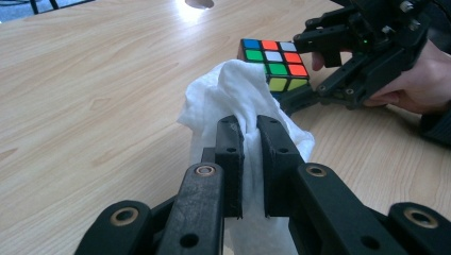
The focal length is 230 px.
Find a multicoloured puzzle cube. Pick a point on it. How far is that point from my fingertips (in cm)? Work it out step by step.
Where the fingertips would meet: at (246, 140), depth ≈ 11.2 cm
Multicoloured puzzle cube: at (272, 53), depth ≈ 21.3 cm
Ahead = object depth − fingertip depth = 21.3 − 11.2 = 10.1 cm
Right of the fingertips ≈ 3.4 cm
Down from the fingertips ≈ -7.5 cm
Total distance = √(ahead² + right² + down²) = √(10.1² + 3.4² + (-7.5)²) = 13.0 cm
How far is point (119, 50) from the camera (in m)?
0.28
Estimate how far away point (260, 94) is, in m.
0.10
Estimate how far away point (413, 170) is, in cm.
22.8
